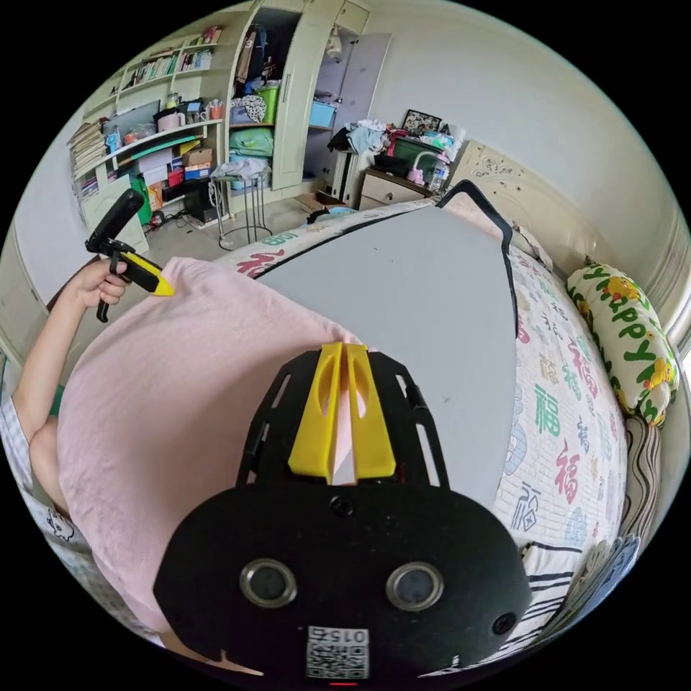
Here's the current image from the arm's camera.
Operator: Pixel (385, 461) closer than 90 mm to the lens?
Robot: Yes
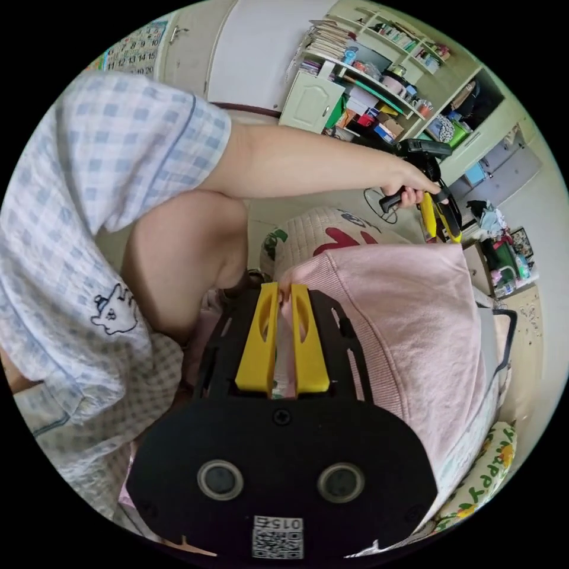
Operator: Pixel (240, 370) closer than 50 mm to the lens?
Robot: No
